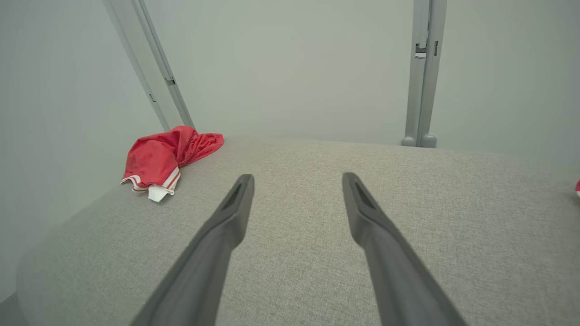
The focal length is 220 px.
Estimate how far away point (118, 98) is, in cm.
81.8
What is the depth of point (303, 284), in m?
0.21
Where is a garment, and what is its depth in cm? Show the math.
Location: (164, 151)
Edge pixels: (132, 190), (193, 128)
Size in pixels = √((193 - 132)² + (190 - 128)²) = 87 px
True size ≈ 18.3 cm
Distance from the camera = focal length · true size / size in pixels = 220 · 18.3 / 87 = 46.3 cm
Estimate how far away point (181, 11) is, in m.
0.79
